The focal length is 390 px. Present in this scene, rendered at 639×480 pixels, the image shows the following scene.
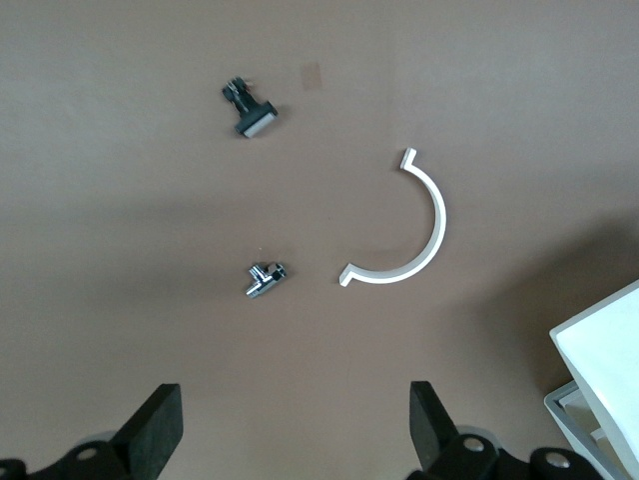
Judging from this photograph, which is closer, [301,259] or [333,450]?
[301,259]

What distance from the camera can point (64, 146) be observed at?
1.553ft

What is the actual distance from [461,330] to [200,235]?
15.10 inches

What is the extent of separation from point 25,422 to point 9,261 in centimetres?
25.5

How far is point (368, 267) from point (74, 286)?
1.313 ft

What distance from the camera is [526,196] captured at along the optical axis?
1.631ft

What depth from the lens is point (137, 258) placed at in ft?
1.682

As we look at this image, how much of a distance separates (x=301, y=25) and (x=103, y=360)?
520 millimetres

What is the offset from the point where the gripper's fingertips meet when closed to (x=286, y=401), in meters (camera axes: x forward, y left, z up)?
(0.410, 0.044, -0.171)

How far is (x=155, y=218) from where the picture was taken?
499mm

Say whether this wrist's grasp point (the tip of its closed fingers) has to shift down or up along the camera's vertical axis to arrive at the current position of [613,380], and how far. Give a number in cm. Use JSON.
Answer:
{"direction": "down", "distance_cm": 8.1}

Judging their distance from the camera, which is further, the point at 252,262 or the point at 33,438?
the point at 33,438

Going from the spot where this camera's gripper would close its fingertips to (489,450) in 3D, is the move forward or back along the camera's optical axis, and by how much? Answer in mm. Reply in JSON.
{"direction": "back", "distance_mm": 63}

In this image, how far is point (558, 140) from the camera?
1.570 feet

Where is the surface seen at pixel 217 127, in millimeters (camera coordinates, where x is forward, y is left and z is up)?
(470, 128, 142)

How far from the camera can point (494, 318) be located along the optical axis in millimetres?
543

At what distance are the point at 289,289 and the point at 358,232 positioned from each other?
0.401ft

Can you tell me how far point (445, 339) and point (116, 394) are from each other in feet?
1.602

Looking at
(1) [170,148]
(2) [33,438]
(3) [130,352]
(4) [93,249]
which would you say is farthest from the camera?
(2) [33,438]

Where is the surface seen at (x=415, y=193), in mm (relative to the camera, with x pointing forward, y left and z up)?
(494, -119, 65)

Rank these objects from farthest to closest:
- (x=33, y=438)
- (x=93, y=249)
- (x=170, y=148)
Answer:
(x=33, y=438), (x=93, y=249), (x=170, y=148)

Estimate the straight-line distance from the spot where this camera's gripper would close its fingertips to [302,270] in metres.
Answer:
0.357

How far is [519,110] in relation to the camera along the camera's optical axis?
46.9 centimetres

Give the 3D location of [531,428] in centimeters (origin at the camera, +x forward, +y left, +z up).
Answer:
(59.3, -32.3, -28.4)

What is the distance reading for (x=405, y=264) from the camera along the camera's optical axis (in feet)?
1.704

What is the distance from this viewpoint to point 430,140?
0.477m

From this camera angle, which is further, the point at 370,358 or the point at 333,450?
the point at 333,450
